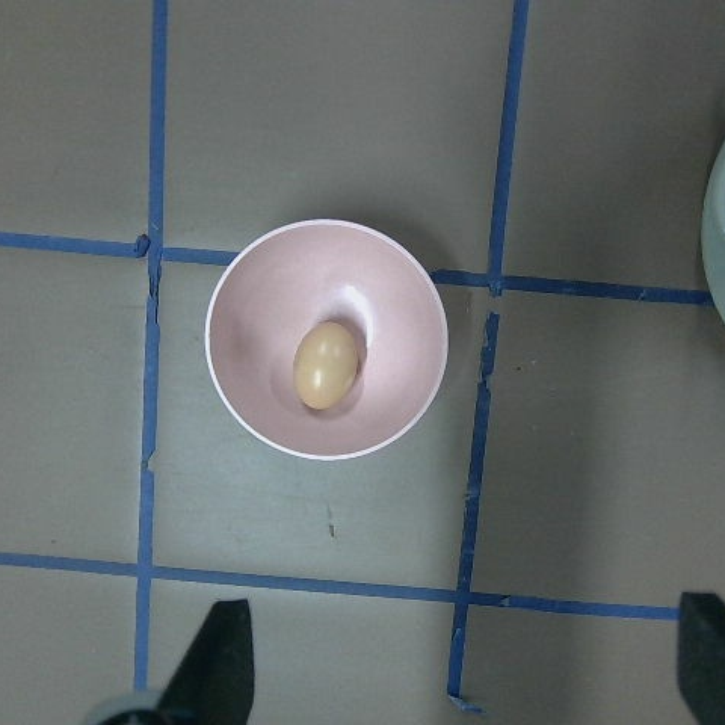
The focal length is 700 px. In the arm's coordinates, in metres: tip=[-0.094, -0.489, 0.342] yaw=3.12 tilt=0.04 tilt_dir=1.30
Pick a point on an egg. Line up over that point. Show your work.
Egg: pixel (327, 358)
Where the gripper would land: (430, 392)
Gap right in the image ≈ -0.067 m
Gap up in the image ≈ 0.019 m
Image right, in the arm's axes = (cos(yaw), sin(yaw)) = (cos(3.12), sin(3.12)) = (-1.000, 0.022)
Image up, in the arm's axes = (-sin(yaw), cos(yaw)) = (-0.022, -1.000)
Move = gap right · image right + gap up · image up = -0.067 · (-1.000, 0.022) + 0.019 · (-0.022, -1.000) = (0.067, -0.020) m
Target = tip + move = (-0.094, -0.489) + (0.067, -0.020) = (-0.027, -0.509) m
Length of the move = √(0.067² + (-0.020)²) = 0.070 m
Lined up before moving (within 0.02 m)? 0.070 ≥ 0.02, so no
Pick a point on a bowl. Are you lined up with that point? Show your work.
Bowl: pixel (313, 272)
Where the gripper would land: (430, 392)
Gap right in the image ≈ -0.079 m
Gap up in the image ≈ 0.075 m
Image right, in the arm's axes = (cos(yaw), sin(yaw)) = (cos(3.12), sin(3.12)) = (-1.000, 0.022)
Image up, in the arm's axes = (-sin(yaw), cos(yaw)) = (-0.022, -1.000)
Move = gap right · image right + gap up · image up = -0.079 · (-1.000, 0.022) + 0.075 · (-0.022, -1.000) = (0.077, -0.077) m
Target = tip + move = (-0.094, -0.489) + (0.077, -0.077) = (-0.017, -0.566) m
Length of the move = √(0.077² + (-0.077)²) = 0.109 m
Lined up (within 0.02 m)? 0.109 ≥ 0.02, so no
